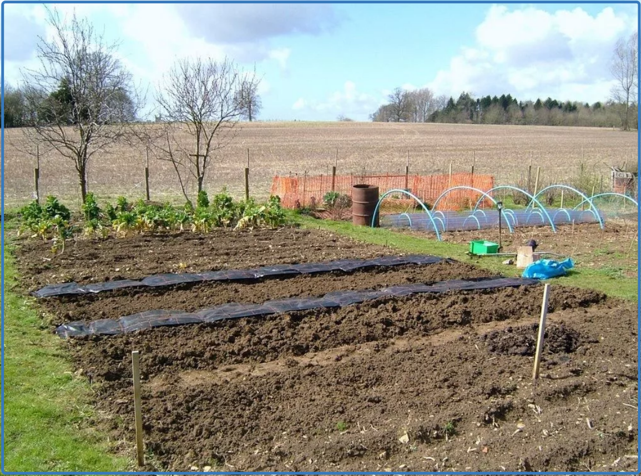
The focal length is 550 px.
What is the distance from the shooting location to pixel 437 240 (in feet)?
37.5

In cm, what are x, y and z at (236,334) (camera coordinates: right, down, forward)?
(-91, 104, 595)

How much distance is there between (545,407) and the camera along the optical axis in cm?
449

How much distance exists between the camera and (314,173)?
84.8 feet

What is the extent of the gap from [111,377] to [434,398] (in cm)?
284

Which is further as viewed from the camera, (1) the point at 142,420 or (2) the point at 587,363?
(2) the point at 587,363

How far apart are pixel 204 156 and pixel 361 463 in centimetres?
1175

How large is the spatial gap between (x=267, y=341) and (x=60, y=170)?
68.9 feet

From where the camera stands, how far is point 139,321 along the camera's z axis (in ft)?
20.2

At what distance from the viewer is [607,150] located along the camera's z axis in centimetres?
3912

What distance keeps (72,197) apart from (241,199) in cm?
492

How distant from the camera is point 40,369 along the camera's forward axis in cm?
513

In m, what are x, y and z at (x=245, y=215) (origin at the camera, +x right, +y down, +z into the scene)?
(-1.67, -0.50, 12.23)

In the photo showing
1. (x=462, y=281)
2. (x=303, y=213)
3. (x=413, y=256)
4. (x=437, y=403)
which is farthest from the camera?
(x=303, y=213)

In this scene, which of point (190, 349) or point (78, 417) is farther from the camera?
point (190, 349)

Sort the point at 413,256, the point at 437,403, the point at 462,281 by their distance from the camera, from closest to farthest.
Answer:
the point at 437,403, the point at 462,281, the point at 413,256

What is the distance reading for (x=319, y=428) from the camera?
4121 mm

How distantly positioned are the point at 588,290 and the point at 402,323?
120 inches

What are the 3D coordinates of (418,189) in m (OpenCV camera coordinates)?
(2.99, -1.48, 16.94)

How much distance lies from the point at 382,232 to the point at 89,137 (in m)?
7.20

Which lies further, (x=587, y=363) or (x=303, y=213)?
(x=303, y=213)

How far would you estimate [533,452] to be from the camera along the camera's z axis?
12.5ft

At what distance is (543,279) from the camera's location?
8.36 m
